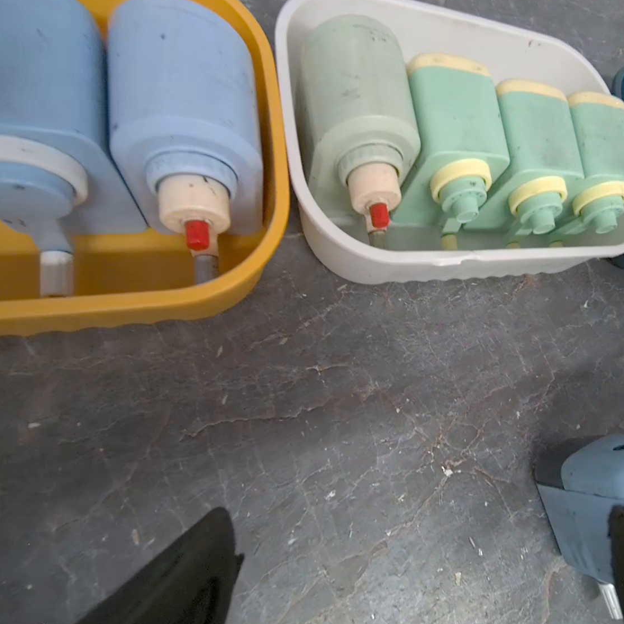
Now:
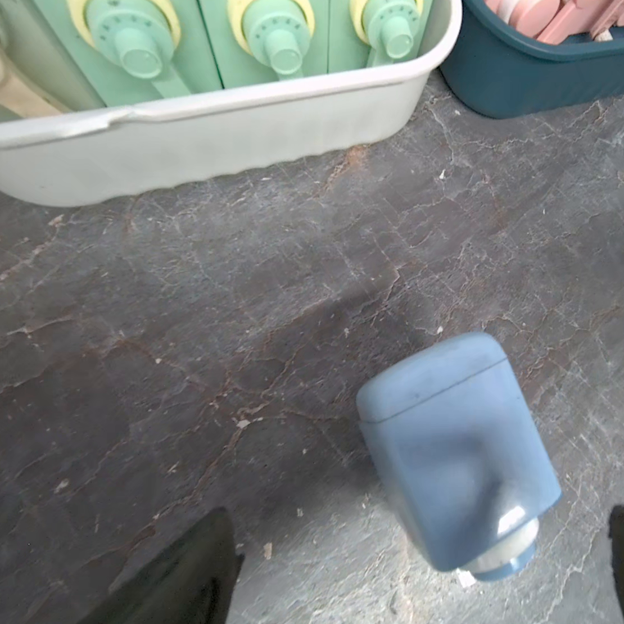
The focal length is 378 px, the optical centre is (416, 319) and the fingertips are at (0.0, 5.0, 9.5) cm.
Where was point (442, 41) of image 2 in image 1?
out of view
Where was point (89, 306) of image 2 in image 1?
[358, 358]
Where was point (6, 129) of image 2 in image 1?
[406, 255]
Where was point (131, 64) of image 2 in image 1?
[460, 216]
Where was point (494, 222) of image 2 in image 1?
[618, 349]
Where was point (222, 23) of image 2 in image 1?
[503, 195]
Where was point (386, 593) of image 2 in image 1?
out of view
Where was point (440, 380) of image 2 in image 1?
out of view
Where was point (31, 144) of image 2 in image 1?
[413, 266]
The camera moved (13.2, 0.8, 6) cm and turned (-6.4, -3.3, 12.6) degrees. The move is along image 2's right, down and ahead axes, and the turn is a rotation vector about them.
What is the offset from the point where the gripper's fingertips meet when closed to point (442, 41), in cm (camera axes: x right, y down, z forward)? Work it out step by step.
Same point in image 1: out of view, so can't triangulate
Depth ≈ 17.5 cm
Right of the camera ≈ 1.2 cm
Down from the camera ≈ -12.1 cm
Offset = (right, down, depth) − fingertips = (1.2, -12.1, 17.5) − (0.0, 5.0, 9.5) = (1.2, -17.1, 8.0) cm
Between the fingers? no
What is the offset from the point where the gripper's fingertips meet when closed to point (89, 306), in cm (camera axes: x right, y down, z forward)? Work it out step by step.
Same point in image 1: (358, 358)
Lens distortion: small
Without the rotation = (358, 358) rotated by (6.4, 3.3, -12.6) degrees = (385, 325)
Disparity in x = 385 − 89 = 296 px
Pixels from centre = 385 − 416 = -31 px
Depth = (focal length × move right − pixels from centre × move ahead) ÷ disparity = (378 × 13.2 − (-31) × 6) ÷ 296 = (4989.6 − (-186)) ÷ 296 = 5175.6 ÷ 296 = 17.5 cm
Right of the camera = (x − centre x) × depth ÷ focal length = (89 − 416) × 17.5 ÷ 378 = -15.1 cm
Down from the camera = (y − centre y) × depth ÷ focal length = (306 − 319) × 17.5 ÷ 378 = -0.6 cm
Offset = (right, down, depth) − fingertips = (-15.1, -0.6, 17.5) − (0.0, 5.0, 9.5) = (-15.1, -5.6, 8.0) cm
Between the fingers? no
